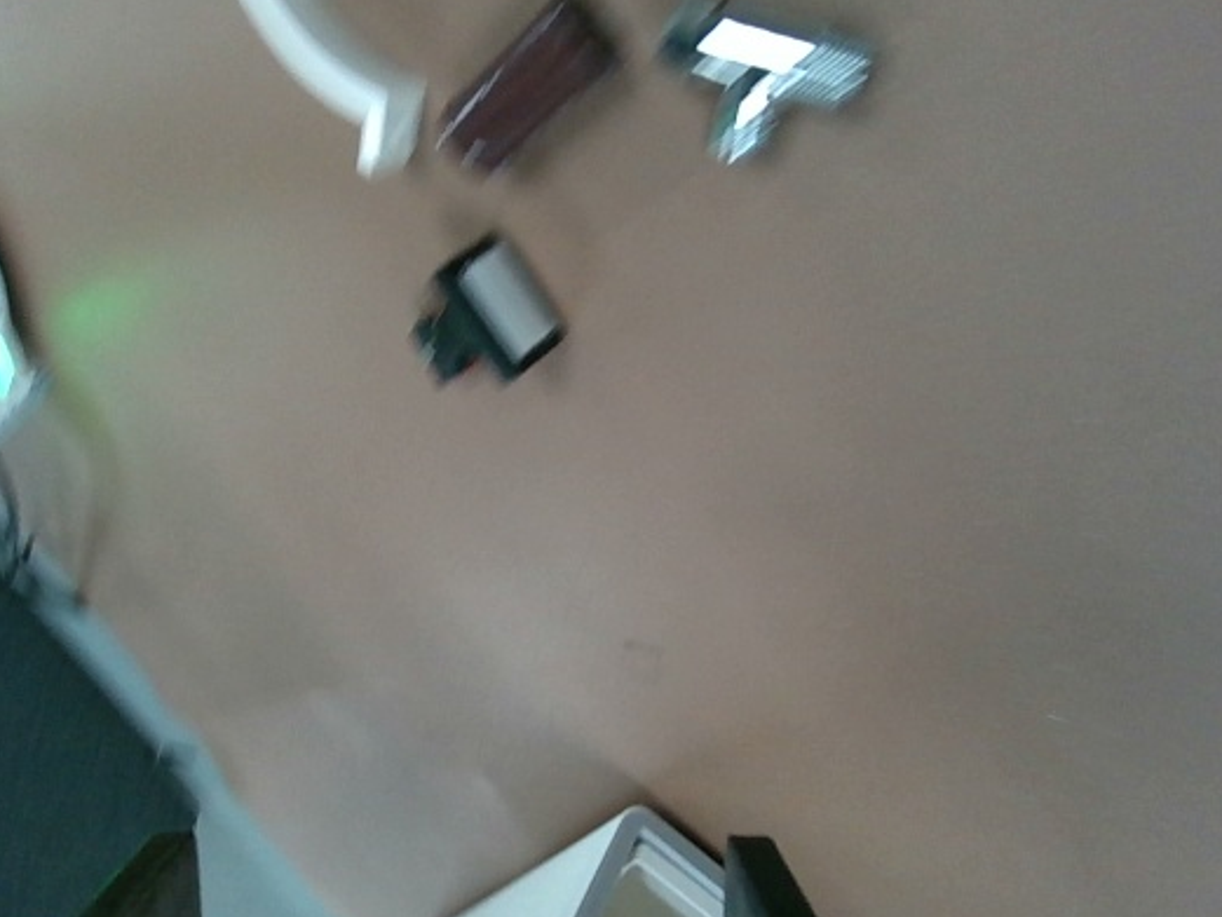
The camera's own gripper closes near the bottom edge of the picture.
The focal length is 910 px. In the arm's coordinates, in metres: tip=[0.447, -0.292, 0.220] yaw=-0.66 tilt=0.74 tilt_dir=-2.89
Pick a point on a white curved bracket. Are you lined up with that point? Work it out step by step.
White curved bracket: at (327, 57)
Spot straight below the gripper: (798, 374)
Offset right in the picture ≈ -0.182 m
Offset up in the picture ≈ 0.092 m
Picture right, in the arm's axes = (cos(yaw), sin(yaw)) = (cos(-0.66), sin(-0.66)) = (0.790, -0.613)
Picture up, in the arm's axes = (-sin(yaw), cos(yaw)) = (0.613, 0.790)
Move = offset right · picture right + offset up · picture up = -0.182 · (0.790, -0.613) + 0.092 · (0.613, 0.790) = (-0.087, 0.184) m
New position = tip + move = (0.447, -0.292) + (-0.087, 0.184) = (0.360, -0.108) m
Distance to move = √((-0.087)² + 0.184²) = 0.204 m
Lined up (within 0.02 m)? 0.204 ≥ 0.02, so no
